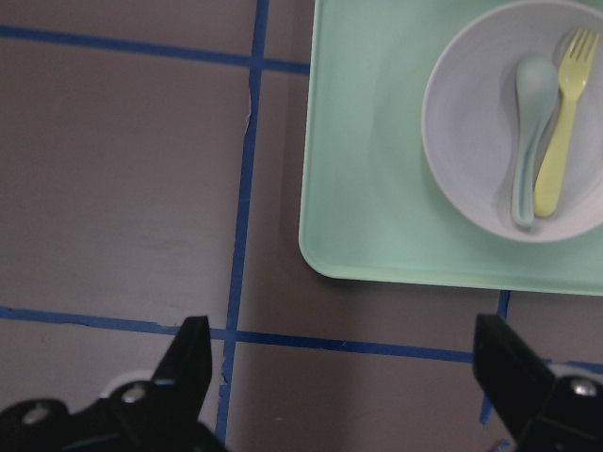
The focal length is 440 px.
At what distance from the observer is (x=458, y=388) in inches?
15.72

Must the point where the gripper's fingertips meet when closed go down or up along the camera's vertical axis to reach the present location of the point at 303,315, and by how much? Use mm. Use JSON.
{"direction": "down", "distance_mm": 42}

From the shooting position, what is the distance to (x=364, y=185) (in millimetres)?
378

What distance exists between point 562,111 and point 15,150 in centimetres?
45.7

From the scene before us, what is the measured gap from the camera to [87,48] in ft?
1.183

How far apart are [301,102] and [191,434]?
1.065 ft

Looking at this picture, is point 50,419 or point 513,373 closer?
point 50,419

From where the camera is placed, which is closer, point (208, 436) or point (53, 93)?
point (208, 436)

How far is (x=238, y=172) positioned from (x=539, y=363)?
297 mm

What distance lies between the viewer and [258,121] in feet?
1.219

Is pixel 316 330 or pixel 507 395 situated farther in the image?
pixel 316 330

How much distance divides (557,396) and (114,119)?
1.200 feet

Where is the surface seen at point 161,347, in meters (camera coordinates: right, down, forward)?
(-0.129, 0.107, 0.384)

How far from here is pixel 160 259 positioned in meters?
0.377

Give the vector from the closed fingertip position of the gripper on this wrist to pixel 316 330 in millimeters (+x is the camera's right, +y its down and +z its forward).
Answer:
(-6, 55, 229)

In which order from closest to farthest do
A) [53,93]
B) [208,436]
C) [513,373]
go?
[208,436] < [513,373] < [53,93]

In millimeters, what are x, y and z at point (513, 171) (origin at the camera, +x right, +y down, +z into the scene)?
(177, -46, 383)

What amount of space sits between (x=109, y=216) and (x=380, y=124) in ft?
0.791

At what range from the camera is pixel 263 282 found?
38.3 cm

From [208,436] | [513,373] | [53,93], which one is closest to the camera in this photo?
[208,436]

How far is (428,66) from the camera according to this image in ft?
1.218

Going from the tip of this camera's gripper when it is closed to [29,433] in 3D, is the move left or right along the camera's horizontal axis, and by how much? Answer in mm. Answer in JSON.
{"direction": "left", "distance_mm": 67}

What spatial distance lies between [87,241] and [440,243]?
303mm

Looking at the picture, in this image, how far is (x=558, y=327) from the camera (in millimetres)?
399

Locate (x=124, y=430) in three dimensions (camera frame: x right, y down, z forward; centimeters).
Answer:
(-3.7, 4.2, 8.8)

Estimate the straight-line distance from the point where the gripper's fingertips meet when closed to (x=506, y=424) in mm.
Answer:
60

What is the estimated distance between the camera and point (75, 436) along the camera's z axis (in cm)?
9.5
